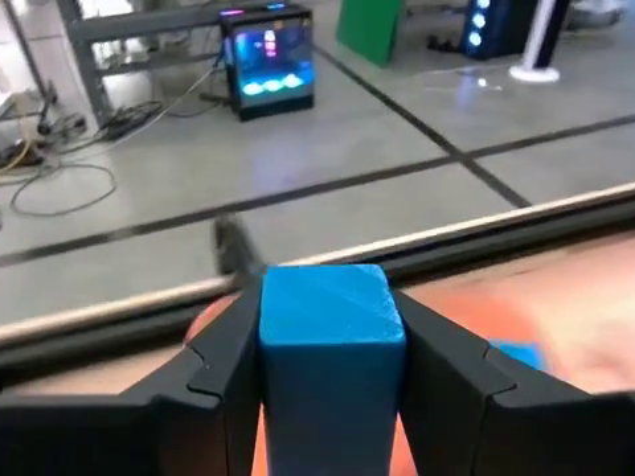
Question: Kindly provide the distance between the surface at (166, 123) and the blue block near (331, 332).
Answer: About 103.4 inches.

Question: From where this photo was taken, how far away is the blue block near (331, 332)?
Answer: About 3.4 inches.

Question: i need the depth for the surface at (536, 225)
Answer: About 11.5 inches.

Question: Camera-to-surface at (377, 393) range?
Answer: About 3.5 inches.

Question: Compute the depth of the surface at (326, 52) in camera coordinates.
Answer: About 133.7 inches.

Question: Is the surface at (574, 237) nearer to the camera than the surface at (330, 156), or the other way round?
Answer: The surface at (574, 237).

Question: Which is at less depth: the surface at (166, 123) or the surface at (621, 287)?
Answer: The surface at (621, 287).

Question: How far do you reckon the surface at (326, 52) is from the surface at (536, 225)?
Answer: About 134.9 inches.

